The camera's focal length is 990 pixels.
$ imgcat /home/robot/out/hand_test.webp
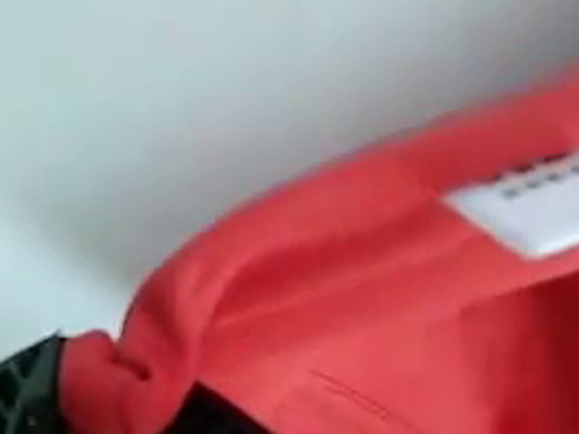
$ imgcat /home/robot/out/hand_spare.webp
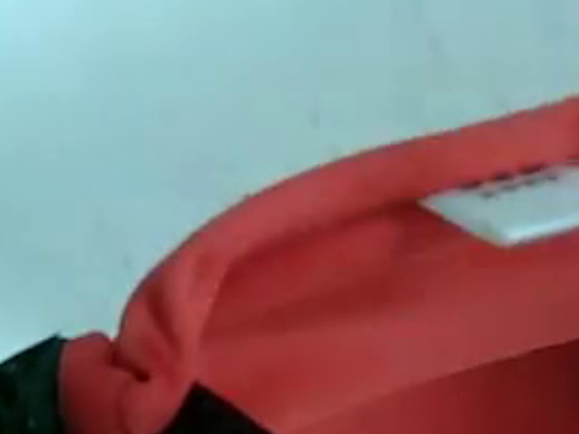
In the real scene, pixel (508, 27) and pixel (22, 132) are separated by 153 millimetres, point to point.
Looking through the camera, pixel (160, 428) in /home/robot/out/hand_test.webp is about 117 millimetres away.
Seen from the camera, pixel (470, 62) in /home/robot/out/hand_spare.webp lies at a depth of 309 millimetres.
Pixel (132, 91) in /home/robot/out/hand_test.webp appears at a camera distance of 212 millimetres.
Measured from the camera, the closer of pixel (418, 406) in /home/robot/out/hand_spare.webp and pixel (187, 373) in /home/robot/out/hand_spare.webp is pixel (187, 373) in /home/robot/out/hand_spare.webp.
